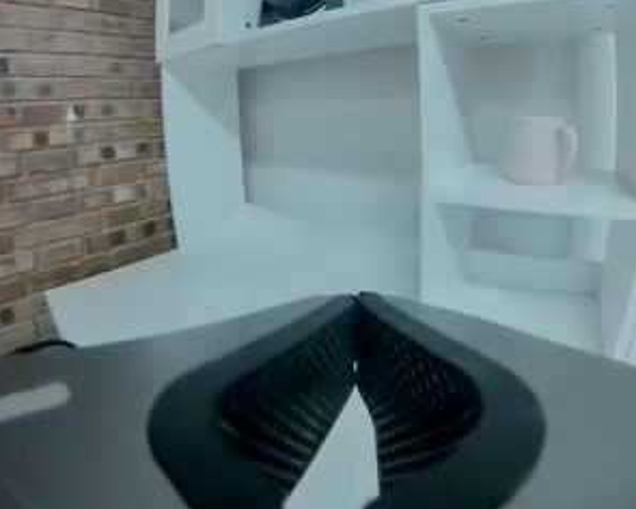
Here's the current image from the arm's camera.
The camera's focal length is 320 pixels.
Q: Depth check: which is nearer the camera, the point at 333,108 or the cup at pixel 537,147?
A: The cup at pixel 537,147, I think.
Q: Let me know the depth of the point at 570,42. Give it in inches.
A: Somewhere near 16.2 inches.
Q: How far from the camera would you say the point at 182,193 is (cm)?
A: About 87.8 centimeters.
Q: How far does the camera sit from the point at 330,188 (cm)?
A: The point at 330,188 sits about 86.5 centimeters away.
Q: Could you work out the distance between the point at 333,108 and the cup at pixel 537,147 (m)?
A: I'd say 0.543 meters.
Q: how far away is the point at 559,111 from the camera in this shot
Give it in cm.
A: Looks like 48.1 centimeters.
